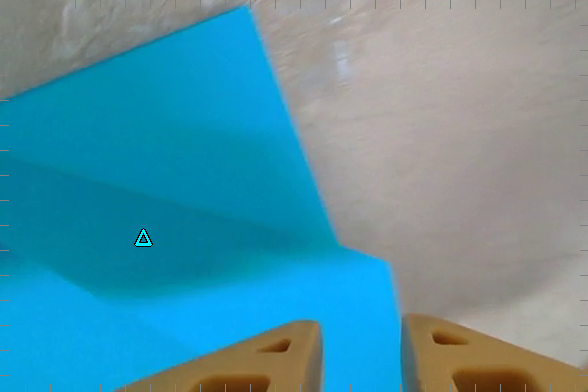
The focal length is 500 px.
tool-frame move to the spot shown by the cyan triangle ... Left: 51 mm, up: 2 mm, forward: 29 mm
